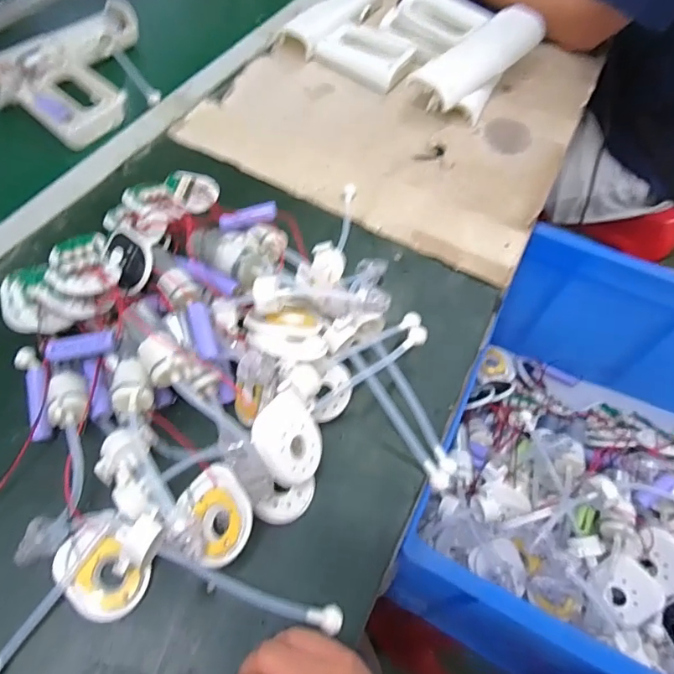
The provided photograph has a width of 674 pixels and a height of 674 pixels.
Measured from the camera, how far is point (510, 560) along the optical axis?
53.1 cm

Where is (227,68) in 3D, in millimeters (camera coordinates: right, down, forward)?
(-146, -355, 609)

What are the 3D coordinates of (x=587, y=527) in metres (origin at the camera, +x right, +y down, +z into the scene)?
(0.231, 0.176, 0.519)

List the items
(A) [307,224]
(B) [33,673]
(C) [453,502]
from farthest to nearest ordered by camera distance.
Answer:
(C) [453,502]
(A) [307,224]
(B) [33,673]

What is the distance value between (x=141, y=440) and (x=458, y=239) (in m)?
0.356

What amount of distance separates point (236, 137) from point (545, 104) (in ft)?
1.311

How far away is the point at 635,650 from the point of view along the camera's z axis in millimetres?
454

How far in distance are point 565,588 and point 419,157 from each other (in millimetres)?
451

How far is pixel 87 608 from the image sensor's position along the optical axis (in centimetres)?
30.4

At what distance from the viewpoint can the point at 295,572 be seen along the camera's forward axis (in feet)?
1.106

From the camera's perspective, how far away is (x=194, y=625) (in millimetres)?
314

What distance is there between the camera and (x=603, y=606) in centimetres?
48.5

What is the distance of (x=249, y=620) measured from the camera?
0.322 metres

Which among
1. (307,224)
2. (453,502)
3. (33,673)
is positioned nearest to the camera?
(33,673)

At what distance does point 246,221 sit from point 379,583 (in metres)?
0.290

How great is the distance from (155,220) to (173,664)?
32.5 cm

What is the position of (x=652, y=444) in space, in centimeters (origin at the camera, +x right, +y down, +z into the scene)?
(32.5, 10.8, 57.7)

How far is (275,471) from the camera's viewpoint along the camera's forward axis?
0.323 m

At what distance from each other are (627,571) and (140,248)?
0.515 metres

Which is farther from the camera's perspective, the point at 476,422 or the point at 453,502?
the point at 476,422

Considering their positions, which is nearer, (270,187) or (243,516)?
(243,516)

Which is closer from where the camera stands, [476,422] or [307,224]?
[307,224]

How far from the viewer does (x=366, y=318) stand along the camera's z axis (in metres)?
0.401
